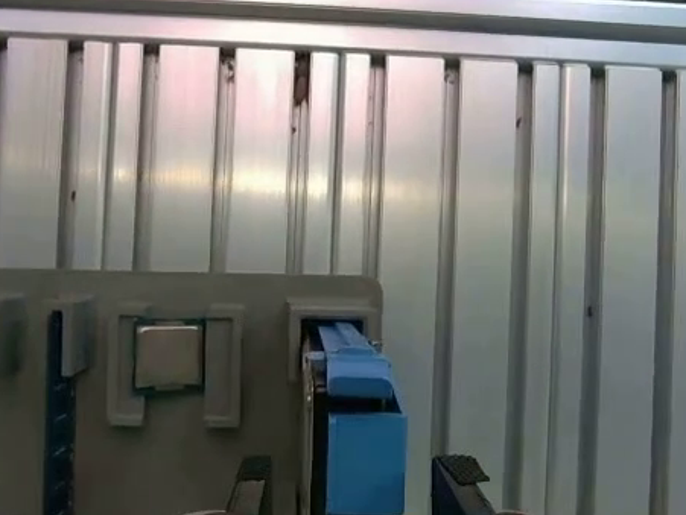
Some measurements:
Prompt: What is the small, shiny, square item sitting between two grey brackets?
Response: It looks like a computer chip, such as a CPU, with a metallic top.

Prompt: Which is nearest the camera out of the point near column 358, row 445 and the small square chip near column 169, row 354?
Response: The point near column 358, row 445 is nearer the lens.

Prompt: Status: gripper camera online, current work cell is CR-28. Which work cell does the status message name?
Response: The status message names work cell CR-28.

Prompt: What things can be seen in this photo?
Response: There is a ridged metal surface, a grey board with holders, a square metallic chip, a dark blue strip, a bright blue part in a slot, and two dark gripper fingertips.

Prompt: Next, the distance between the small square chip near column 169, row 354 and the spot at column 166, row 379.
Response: It comes to 1.2 centimeters.

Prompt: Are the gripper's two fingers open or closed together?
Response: The gripper's fingers are open, with a gap between them.

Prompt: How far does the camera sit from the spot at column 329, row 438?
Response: It's roughly 15.6 centimeters from the lens.

